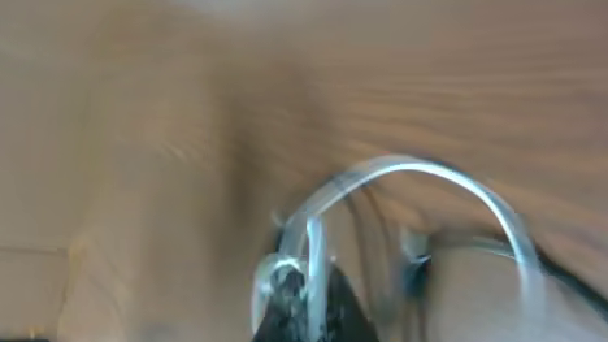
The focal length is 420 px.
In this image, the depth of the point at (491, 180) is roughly 21 cm.
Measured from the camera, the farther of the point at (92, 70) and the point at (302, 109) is the point at (92, 70).
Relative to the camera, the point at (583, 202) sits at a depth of 18 cm.
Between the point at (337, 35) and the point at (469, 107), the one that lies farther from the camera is the point at (337, 35).
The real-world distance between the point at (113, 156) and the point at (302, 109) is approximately 54 cm.
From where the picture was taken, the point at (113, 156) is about 76 cm away.
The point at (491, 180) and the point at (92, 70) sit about 89 cm from each other.
